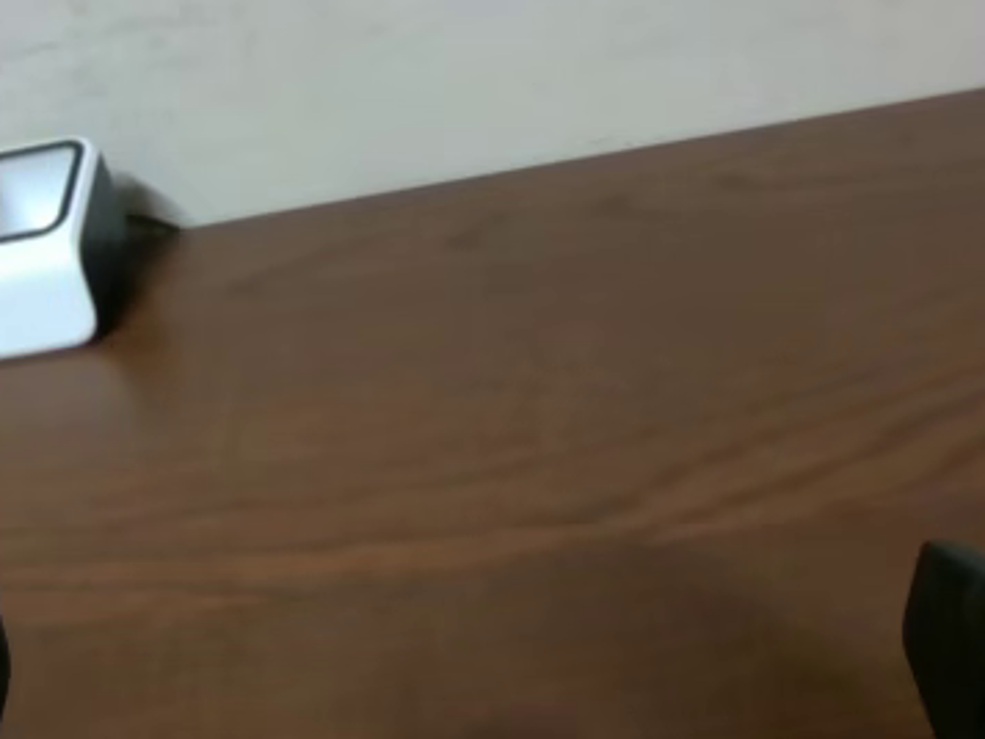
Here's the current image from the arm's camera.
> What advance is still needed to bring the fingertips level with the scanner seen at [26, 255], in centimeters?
37.3 centimeters.
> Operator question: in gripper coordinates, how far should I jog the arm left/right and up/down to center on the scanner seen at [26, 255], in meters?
Left 0.222 meters; down 0.100 meters.
